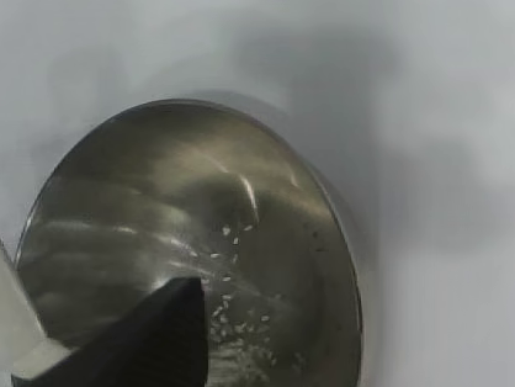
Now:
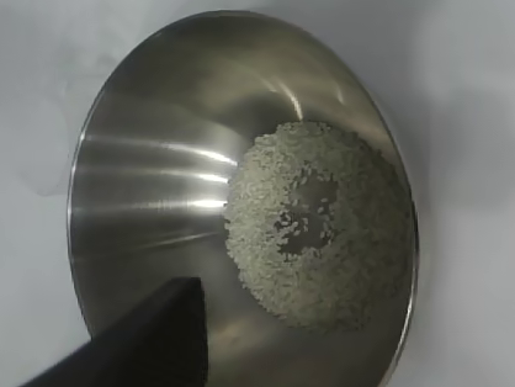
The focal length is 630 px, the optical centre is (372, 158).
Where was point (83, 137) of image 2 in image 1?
[29, 222]
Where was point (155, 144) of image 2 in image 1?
[105, 228]
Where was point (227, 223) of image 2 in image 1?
hidden
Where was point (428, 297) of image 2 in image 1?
[377, 382]
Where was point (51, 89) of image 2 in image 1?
[1, 168]
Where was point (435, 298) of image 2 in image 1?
[384, 383]
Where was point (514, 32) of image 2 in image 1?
[458, 121]
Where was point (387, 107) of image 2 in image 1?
[338, 190]
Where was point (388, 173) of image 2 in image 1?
[339, 255]
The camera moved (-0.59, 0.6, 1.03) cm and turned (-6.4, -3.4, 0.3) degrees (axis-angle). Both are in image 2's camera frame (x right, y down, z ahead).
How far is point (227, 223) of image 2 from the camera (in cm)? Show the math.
Match in image 1: hidden, so can't triangulate
Depth by eye ≈ 36.4 cm
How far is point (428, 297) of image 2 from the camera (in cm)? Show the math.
Match in image 1: (377, 382)
Lens distortion: small
Without the rotation = (377, 382) rotated by (6.4, 3.4, -0.3) degrees = (415, 306)
Shift in x = 415 − 428 = -13 px
Pixels from centre = 415 − 372 = 43 px
Depth = (focal length × move right − pixels from centre × move ahead) ÷ shift = (630 × (-0.59) − 43 × 1.03) ÷ (-13) = (-371.7 − 44.29) ÷ (-13) = -415.99 ÷ (-13) = 32.0 cm
